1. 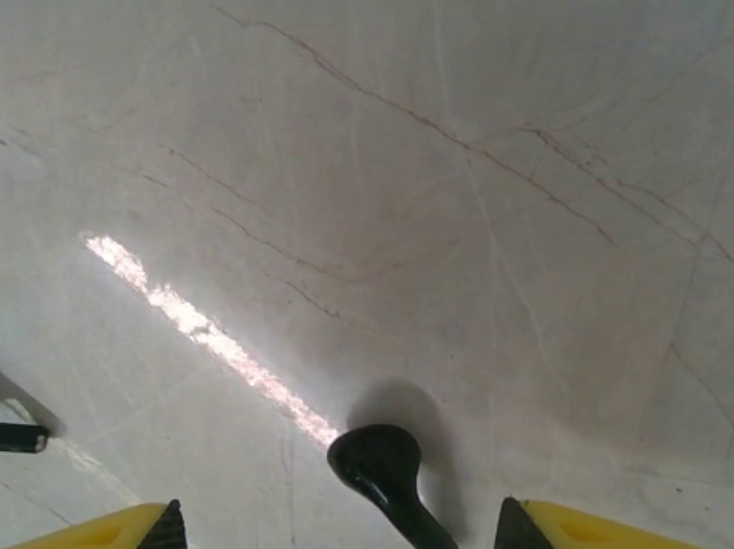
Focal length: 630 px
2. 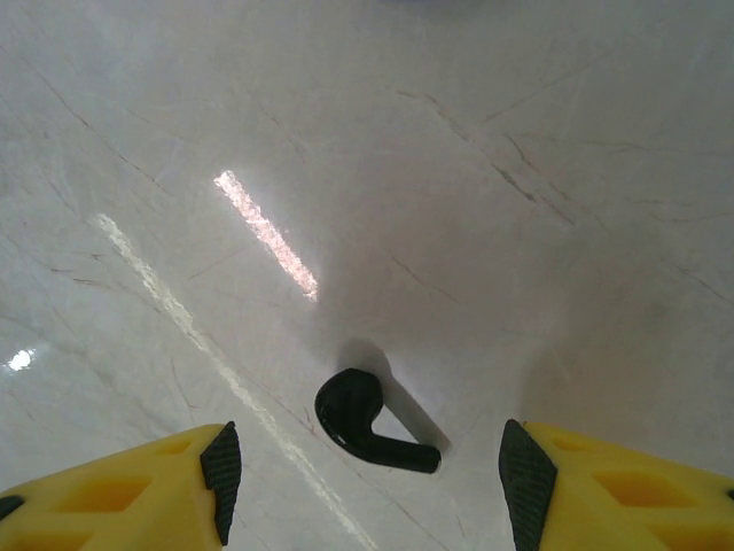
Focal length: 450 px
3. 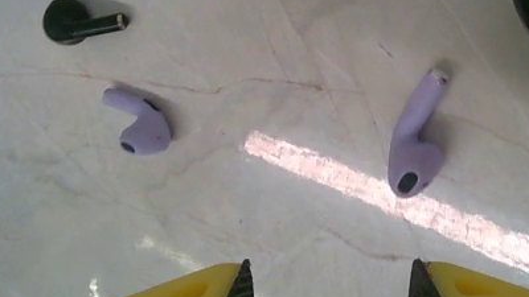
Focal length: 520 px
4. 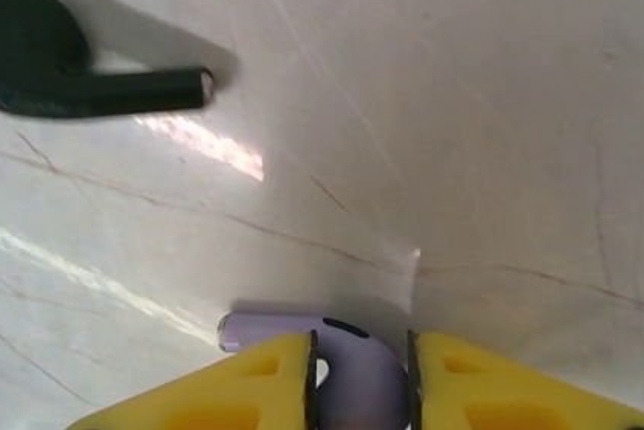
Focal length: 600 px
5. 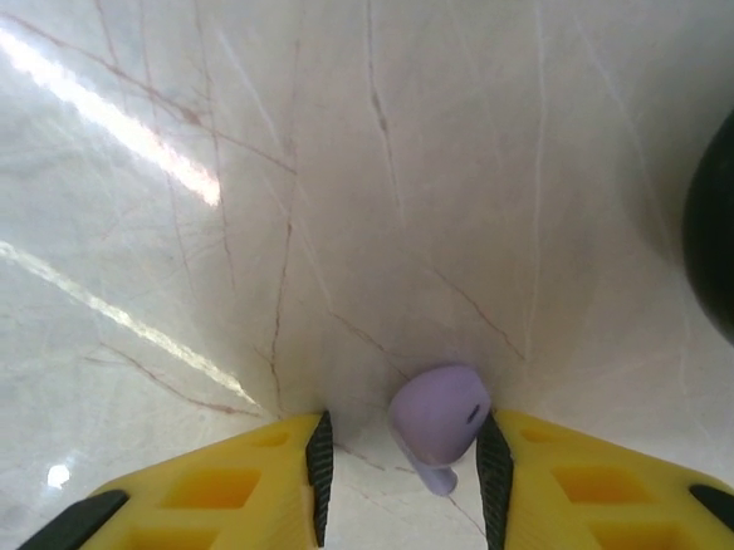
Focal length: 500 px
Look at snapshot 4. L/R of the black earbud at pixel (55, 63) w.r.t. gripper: left
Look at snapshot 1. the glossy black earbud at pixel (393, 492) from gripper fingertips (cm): 1.7
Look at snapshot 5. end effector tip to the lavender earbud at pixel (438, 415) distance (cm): 1.5
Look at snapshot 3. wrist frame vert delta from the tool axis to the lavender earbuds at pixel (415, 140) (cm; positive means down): -0.3
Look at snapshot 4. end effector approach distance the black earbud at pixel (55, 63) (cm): 0.6
